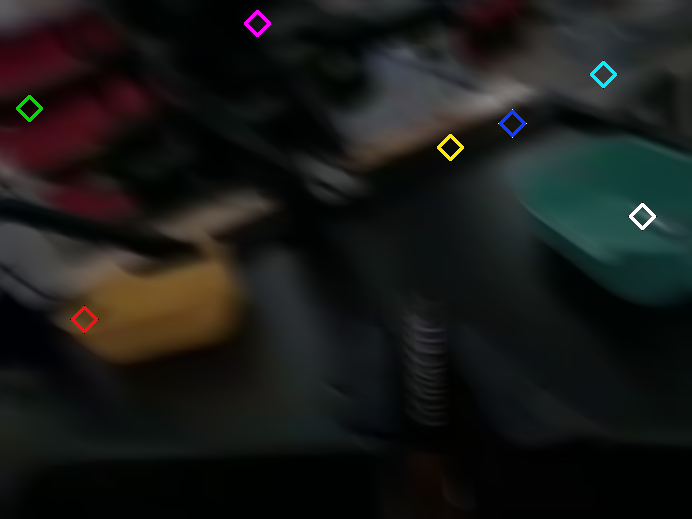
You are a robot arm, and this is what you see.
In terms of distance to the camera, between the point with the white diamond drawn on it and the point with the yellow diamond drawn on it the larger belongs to the point with the yellow diamond drawn on it.
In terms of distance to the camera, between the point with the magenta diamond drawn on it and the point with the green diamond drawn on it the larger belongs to the point with the green diamond drawn on it.
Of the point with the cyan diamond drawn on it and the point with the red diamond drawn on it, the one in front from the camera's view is the point with the red diamond drawn on it.
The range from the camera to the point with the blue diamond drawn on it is 60.0 cm.
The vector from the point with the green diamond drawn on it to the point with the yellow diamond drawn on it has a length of 253.8 cm.
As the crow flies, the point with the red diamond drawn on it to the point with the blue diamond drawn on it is 54.4 cm.
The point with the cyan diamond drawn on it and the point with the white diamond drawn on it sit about 288.9 cm from each other.
